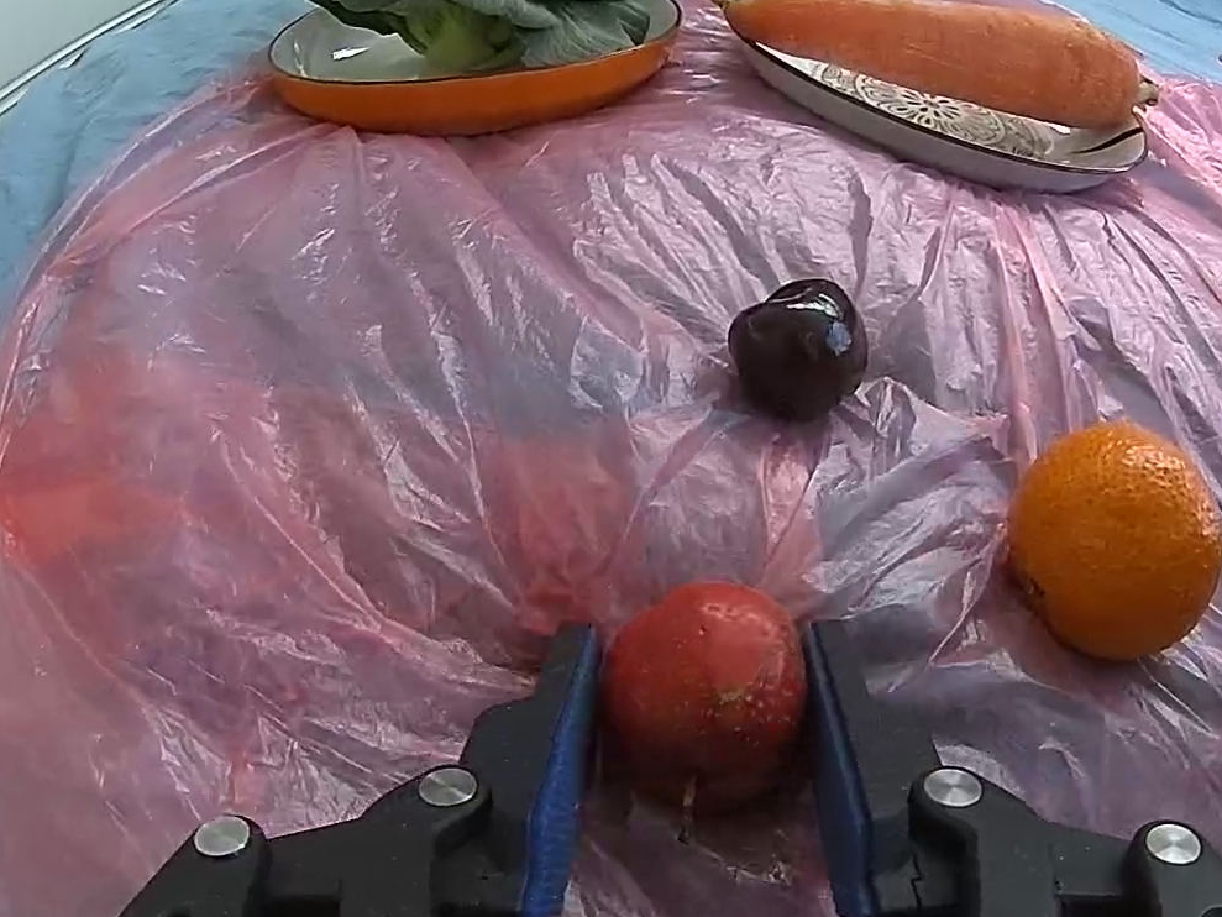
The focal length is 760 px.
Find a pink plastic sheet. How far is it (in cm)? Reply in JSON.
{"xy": [315, 414], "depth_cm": 13.1}
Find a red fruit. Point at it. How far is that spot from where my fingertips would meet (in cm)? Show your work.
Where the fingertips would meet: at (692, 647), depth ≈ 13.1 cm
Red fruit: at (706, 676), depth ≈ 9.6 cm
Forward = object depth − fingertip depth = 9.6 − 13.1 = -3.5 cm
Right of the fingertips ≈ 0.2 cm
Down from the fingertips ≈ -0.5 cm
Total distance = √(forward² + right² + down²) = √((-3.5)² + 0.2² + (-0.5)²) = 3.5 cm
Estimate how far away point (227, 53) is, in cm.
25.9
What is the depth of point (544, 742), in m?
0.09
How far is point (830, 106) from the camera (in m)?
0.24
